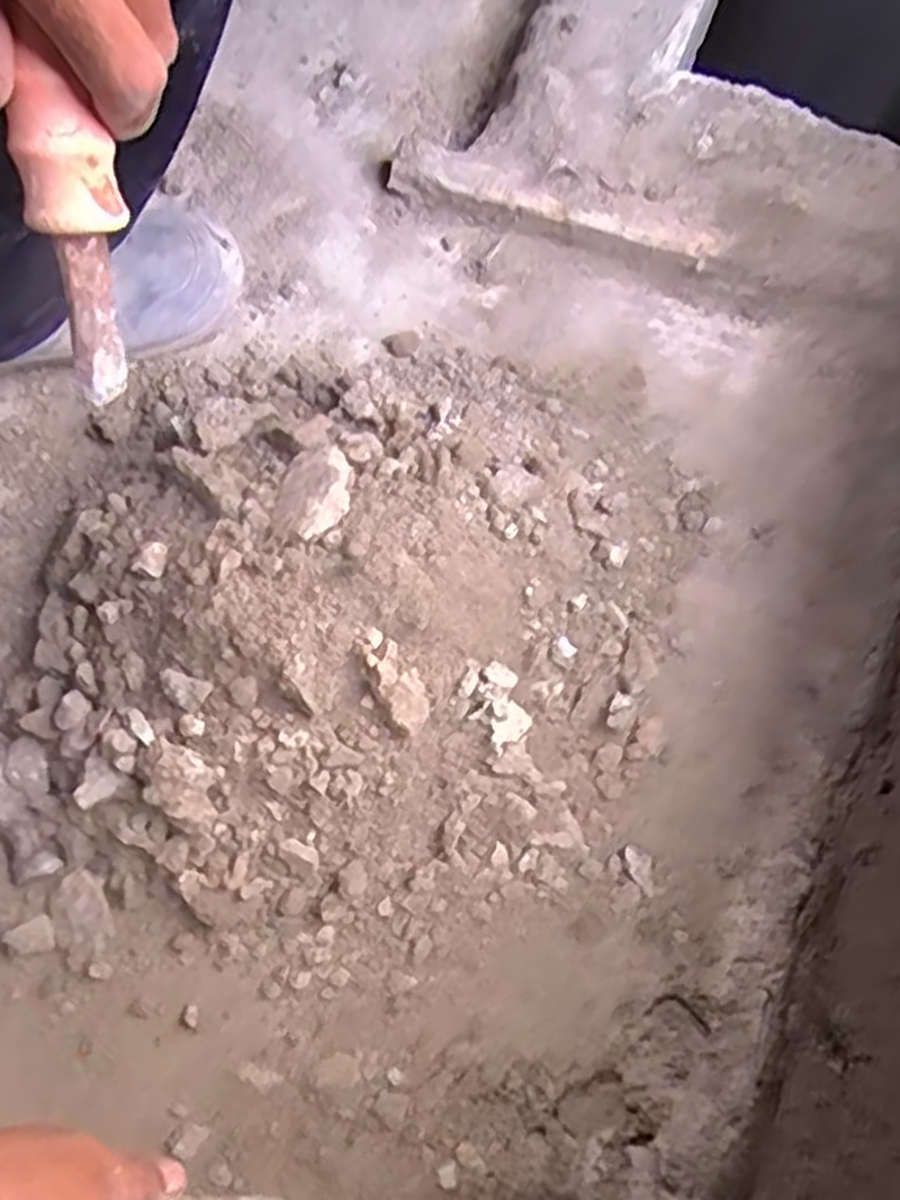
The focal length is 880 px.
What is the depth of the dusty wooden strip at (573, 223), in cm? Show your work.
Opposite edges: (389, 162), (715, 255)
True span ≈ 23.4 cm
Span in pixels = √((715 − 389)² + (255 − 162)²) = 339 px
Distance from the camera = focal length × true span ÷ span in pixels = 880 × 23.4 ÷ 339 = 60.7 cm
